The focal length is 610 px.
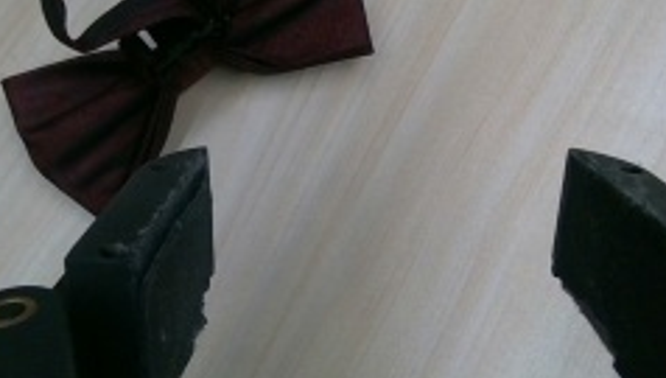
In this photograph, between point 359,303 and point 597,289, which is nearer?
point 597,289

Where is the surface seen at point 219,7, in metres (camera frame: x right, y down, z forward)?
(-0.035, -0.056, 0.185)

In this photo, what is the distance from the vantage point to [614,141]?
202mm

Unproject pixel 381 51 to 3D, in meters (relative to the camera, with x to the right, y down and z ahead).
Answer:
(0.017, -0.048, 0.208)

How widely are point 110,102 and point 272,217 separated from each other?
0.065 m

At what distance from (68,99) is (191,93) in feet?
0.131

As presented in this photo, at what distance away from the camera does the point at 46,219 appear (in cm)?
20.2

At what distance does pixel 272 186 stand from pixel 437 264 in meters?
0.060

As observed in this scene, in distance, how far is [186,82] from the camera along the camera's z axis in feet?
0.657

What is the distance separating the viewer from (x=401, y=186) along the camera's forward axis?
20.2cm

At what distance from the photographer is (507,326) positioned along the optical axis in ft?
0.639

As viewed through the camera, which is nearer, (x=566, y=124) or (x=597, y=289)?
(x=597, y=289)

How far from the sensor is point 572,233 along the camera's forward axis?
0.098m

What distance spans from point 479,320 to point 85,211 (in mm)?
134

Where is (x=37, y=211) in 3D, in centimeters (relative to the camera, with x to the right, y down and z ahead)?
(-9.8, 0.7, 20.3)

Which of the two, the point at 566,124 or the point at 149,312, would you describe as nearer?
the point at 149,312

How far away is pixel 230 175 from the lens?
20.3 cm

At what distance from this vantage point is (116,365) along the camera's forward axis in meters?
0.073

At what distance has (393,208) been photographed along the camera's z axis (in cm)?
20.1

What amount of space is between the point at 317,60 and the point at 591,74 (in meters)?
0.094

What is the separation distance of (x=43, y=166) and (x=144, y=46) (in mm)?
52
